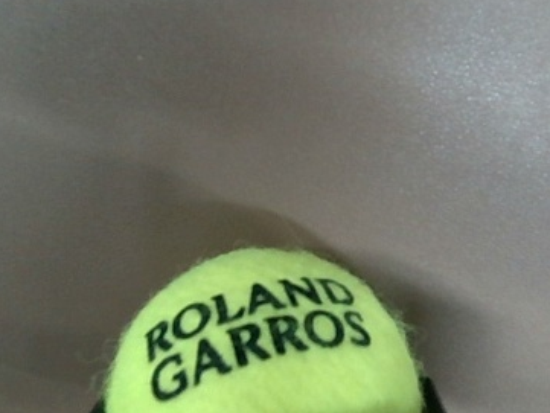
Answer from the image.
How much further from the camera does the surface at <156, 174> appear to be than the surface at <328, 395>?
0.040 meters
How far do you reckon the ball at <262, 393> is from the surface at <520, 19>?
0.104 meters
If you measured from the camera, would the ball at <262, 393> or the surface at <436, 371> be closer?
the ball at <262, 393>
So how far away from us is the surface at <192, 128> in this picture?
0.149 meters
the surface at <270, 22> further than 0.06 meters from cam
yes
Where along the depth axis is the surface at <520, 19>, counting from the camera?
0.137 meters
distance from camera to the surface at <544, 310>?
0.156 meters
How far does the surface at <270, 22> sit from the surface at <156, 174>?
0.048 meters
